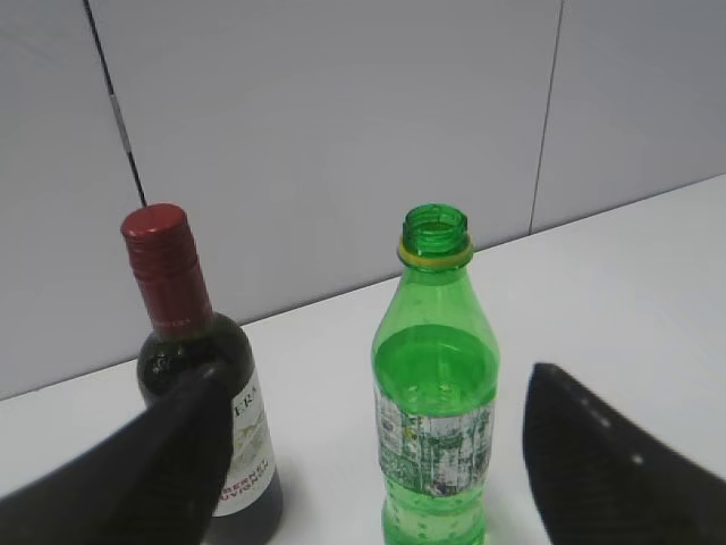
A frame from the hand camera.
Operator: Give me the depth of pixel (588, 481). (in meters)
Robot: 0.089
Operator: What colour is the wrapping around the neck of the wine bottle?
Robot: The wrapping around its neck is dark red.
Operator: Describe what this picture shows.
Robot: Two bottles, a dark wine bottle and a clear green one without a cap, stand on a white surface in front of a pale grey wall, with the blurry dark tips of a gripper in the foreground.
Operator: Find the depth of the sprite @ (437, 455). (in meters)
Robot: 0.269
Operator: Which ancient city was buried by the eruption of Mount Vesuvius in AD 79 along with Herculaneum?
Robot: Pompeii was buried by that eruption.
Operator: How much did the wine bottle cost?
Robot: The photo doesn't show what the wine bottle cost, so I can't tell.
